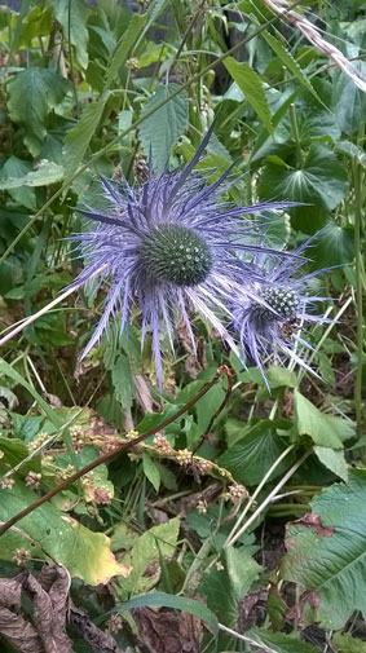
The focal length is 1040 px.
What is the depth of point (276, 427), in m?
0.561
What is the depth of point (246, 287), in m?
0.437
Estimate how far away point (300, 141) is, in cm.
57.2
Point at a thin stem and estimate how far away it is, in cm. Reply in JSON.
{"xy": [258, 492], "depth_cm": 53.4}
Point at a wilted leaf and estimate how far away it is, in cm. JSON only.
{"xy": [148, 555], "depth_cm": 46.7}
